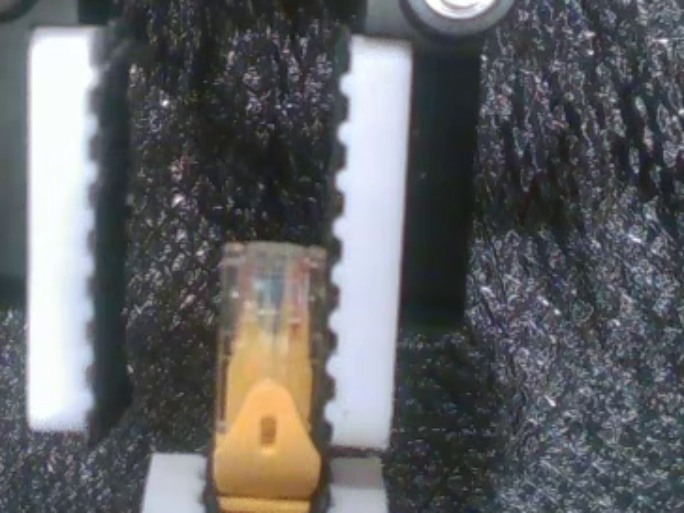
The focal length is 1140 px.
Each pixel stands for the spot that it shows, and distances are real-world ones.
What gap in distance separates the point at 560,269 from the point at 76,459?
0.614 feet

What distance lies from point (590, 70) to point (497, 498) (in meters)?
0.156

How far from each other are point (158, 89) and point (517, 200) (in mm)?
138

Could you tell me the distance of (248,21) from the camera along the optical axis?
0.424 meters

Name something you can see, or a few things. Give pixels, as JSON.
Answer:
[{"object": "plug", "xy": [269, 307]}]

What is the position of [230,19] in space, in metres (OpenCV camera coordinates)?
(-0.042, -0.088, 0.424)

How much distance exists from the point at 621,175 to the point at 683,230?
1.12 inches

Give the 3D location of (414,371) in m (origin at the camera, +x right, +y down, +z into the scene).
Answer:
(0.026, 0.041, 0.413)

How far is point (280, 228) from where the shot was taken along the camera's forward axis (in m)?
0.418

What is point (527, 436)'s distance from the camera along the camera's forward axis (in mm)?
409

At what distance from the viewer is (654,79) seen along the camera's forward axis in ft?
1.368

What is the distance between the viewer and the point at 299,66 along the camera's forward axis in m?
0.421

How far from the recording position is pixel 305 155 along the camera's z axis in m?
0.420

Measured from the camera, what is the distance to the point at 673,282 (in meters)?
0.412

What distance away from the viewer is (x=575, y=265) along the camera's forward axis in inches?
16.28
